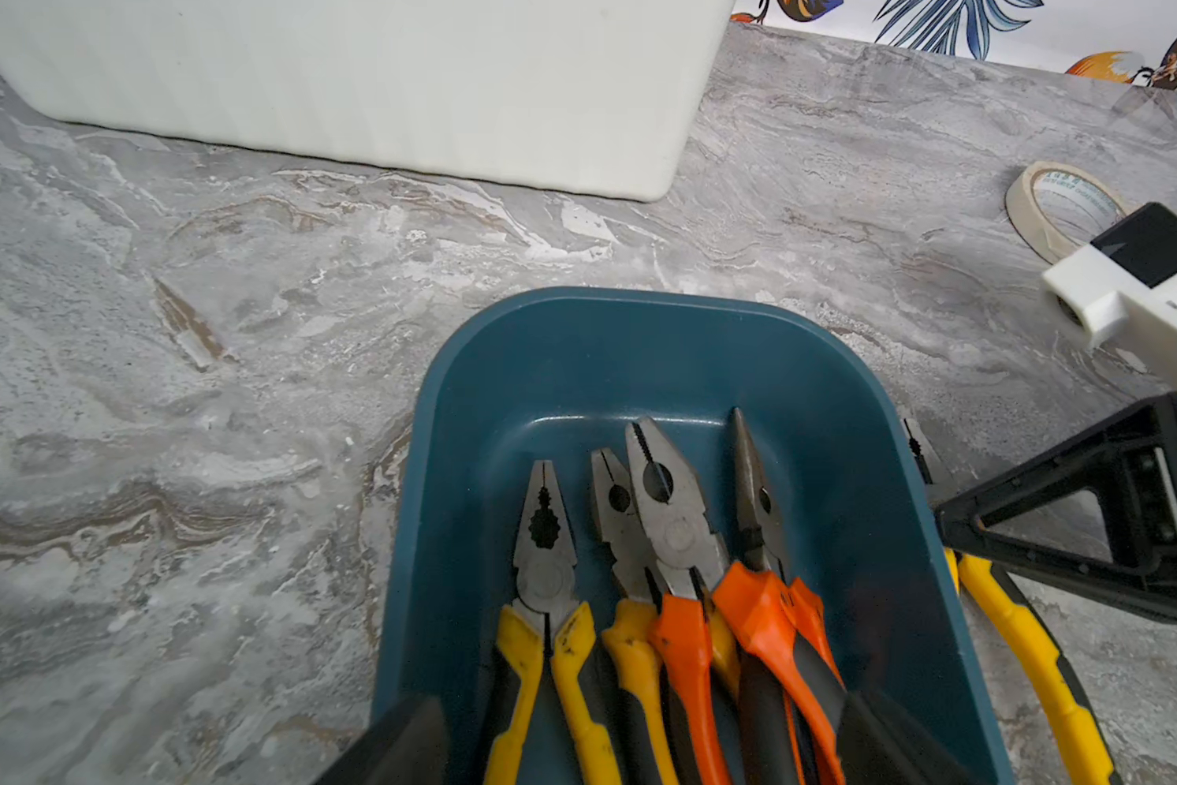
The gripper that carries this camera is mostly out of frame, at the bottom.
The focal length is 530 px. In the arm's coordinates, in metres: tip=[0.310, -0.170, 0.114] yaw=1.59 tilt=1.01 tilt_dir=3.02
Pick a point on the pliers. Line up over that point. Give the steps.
Pliers: pixel (546, 627)
Spot straight below the gripper: (584, 738)
Offset right in the image ≈ -0.014 m
Offset up in the image ≈ 0.032 m
Image right, in the arm's axes = (cos(yaw), sin(yaw)) = (cos(1.59), sin(1.59)) = (-0.019, 1.000)
Image up, in the arm's axes = (-sin(yaw), cos(yaw)) = (-1.000, -0.019)
Move = offset right · image right + offset up · image up = -0.014 · (-0.019, 1.000) + 0.032 · (-1.000, -0.019) = (-0.032, -0.015) m
Target = tip + move = (0.310, -0.170) + (-0.032, -0.015) = (0.278, -0.185) m
Distance to move = √((-0.032)² + (-0.015)²) = 0.035 m
Lined up before the move (within 0.02 m)? 0.035 ≥ 0.02, so no
